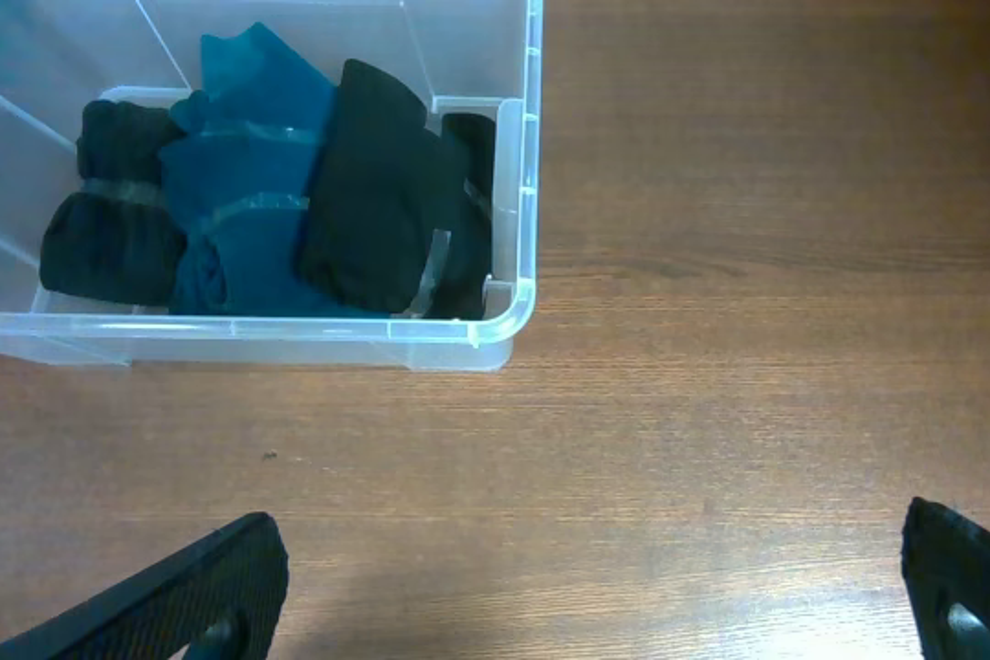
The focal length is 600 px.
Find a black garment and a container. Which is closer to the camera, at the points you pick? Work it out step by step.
Black garment: at (114, 241), depth ≈ 41.1 cm
Container: at (77, 52), depth ≈ 46.2 cm
Comparison: 41.1 < 46.2
Answer: black garment
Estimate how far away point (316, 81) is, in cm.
43.9
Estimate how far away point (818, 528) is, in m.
0.41
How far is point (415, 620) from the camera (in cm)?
38.4
